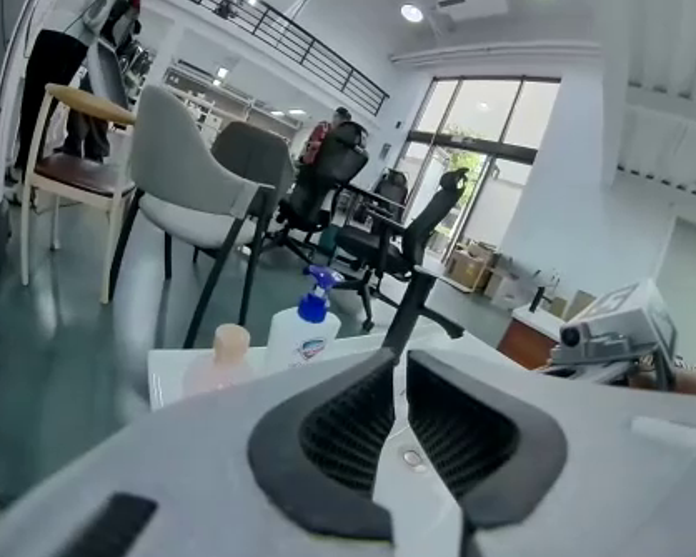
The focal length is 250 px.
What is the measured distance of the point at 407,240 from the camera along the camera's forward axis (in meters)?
1.60

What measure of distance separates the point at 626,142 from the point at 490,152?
9.210 feet

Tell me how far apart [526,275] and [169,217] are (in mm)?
3859

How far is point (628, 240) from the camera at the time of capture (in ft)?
7.18

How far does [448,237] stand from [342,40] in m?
5.51

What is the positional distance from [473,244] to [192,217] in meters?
4.06

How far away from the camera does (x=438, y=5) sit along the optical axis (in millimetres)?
2901

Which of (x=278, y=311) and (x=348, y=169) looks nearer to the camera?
(x=278, y=311)

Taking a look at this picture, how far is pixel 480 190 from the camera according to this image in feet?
14.45

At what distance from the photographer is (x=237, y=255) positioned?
5.655ft

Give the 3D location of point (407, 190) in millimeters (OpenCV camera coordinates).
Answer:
(719, -1086, 2928)

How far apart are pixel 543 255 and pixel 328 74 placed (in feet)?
20.27

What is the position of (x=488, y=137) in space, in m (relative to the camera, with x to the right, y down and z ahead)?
(2.887, -2.912, 4.142)

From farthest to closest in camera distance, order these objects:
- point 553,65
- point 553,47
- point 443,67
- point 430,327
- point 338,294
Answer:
point 443,67 → point 553,65 → point 553,47 → point 338,294 → point 430,327

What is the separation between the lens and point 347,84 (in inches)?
207.28

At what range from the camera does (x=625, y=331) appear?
0.12 metres

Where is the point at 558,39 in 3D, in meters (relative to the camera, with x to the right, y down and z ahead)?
(3.520, -4.093, 2.110)

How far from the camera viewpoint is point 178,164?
1.835 ft

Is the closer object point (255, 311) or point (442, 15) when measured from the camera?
point (255, 311)

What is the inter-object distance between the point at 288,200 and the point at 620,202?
4392 mm

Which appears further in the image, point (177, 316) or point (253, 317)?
point (253, 317)

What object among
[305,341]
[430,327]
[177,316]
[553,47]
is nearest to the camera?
[305,341]

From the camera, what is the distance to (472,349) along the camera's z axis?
1.934 feet
